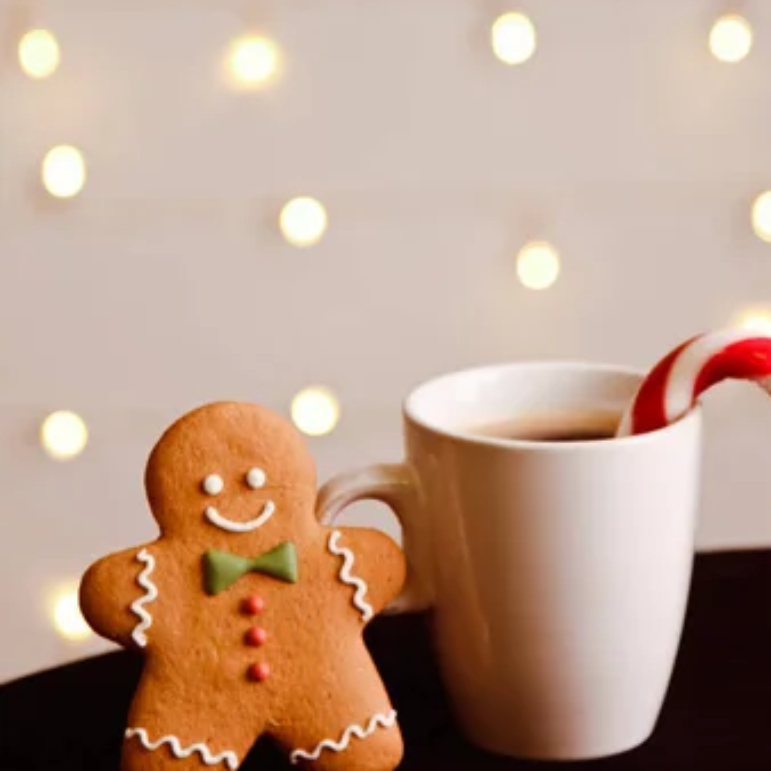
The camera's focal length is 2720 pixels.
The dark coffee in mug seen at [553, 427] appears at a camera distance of 31.0 inches.
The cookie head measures 1.8 inches across.
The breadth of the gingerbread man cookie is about 3.2 inches.
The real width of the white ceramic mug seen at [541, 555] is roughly 3.3 inches.
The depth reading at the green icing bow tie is 28.6 inches.
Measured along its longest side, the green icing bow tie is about 1.0 inches.
